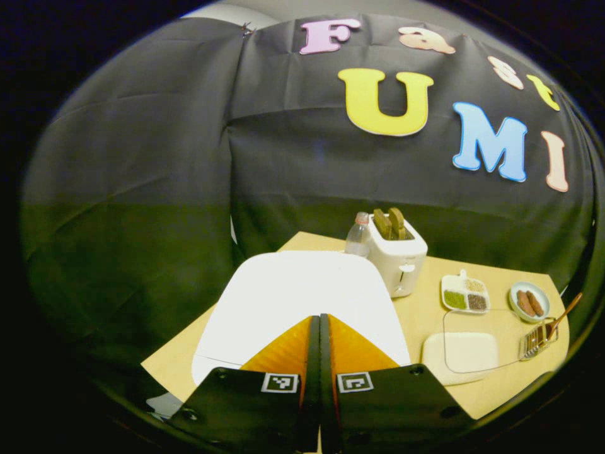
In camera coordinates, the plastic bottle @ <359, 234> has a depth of 487 mm.
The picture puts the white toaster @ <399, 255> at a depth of 426 mm.
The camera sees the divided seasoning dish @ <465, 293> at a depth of 425 mm.
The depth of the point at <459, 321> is 347 mm.
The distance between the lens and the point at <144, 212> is 577 mm.
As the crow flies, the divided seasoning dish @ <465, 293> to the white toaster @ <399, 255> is 300 mm.
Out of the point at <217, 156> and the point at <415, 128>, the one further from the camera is the point at <217, 156>.
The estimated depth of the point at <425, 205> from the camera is 670 mm.
